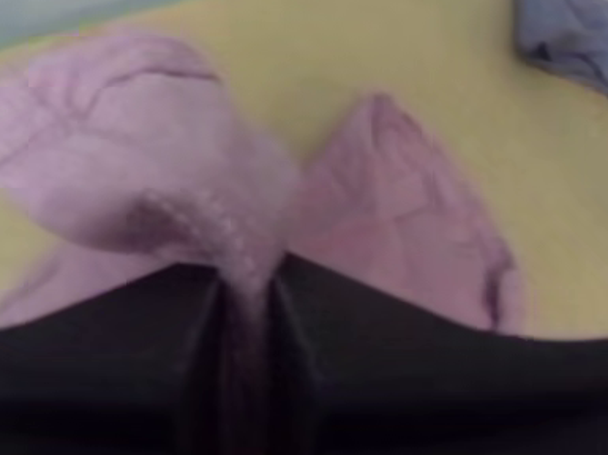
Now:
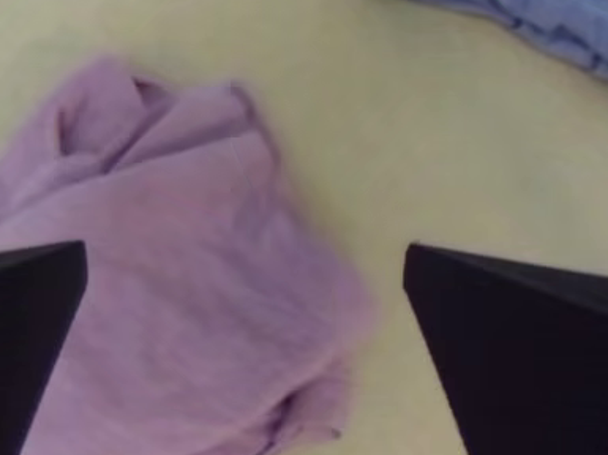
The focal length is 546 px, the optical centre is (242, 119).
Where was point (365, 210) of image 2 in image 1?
[521, 215]
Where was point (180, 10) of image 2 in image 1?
[398, 67]
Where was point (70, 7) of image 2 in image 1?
[322, 56]
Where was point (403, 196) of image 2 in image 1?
[543, 208]
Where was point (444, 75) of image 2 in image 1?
[566, 127]
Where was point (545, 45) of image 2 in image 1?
out of view
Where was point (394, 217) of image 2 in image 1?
[538, 221]
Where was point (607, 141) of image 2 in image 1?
out of view
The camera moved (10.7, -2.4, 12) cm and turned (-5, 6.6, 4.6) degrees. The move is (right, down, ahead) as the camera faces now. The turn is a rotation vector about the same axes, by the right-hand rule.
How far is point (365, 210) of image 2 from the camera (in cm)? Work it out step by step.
In image 1: (521, 215)
Lens distortion: too large to triangulate
Estimated depth ≈ 27.8 cm
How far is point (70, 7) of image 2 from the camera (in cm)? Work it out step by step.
In image 1: (322, 56)
Lens distortion: too large to triangulate
Estimated depth ≈ 29.7 cm
